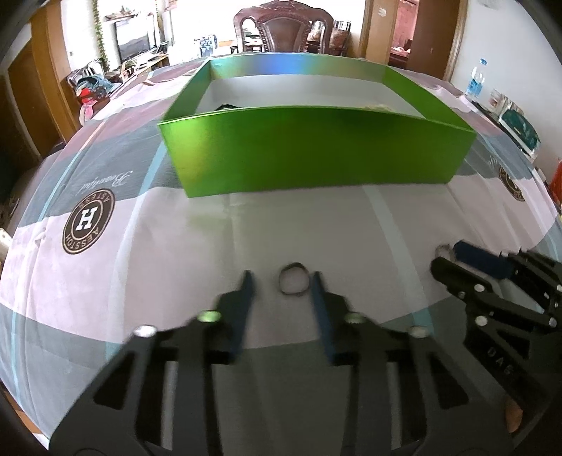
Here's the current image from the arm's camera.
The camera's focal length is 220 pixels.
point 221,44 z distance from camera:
3749 mm.
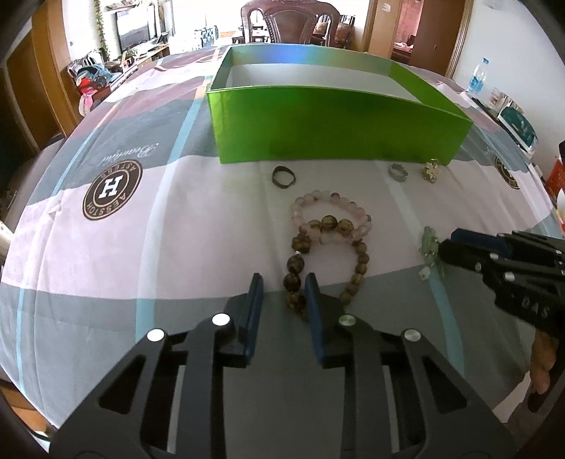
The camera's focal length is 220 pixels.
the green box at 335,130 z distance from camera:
169 mm.
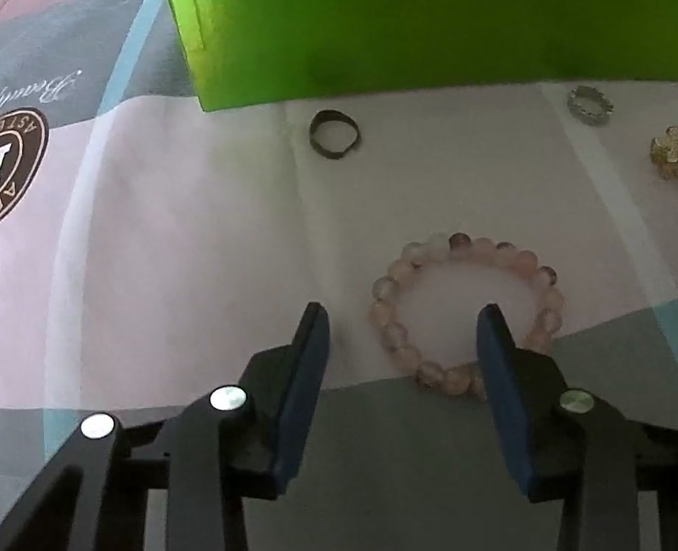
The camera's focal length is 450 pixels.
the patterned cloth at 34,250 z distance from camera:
152 mm.
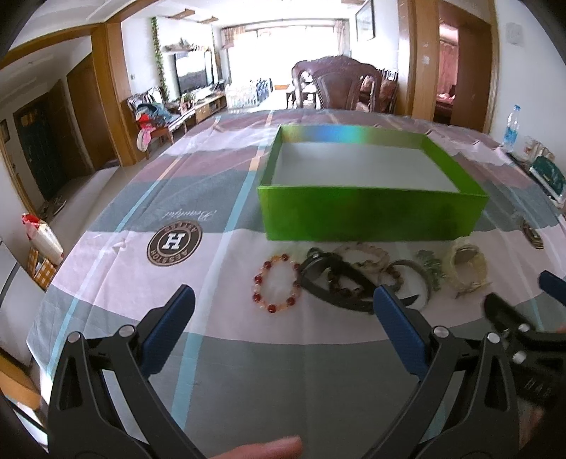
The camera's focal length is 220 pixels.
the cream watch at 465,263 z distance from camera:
195 mm.
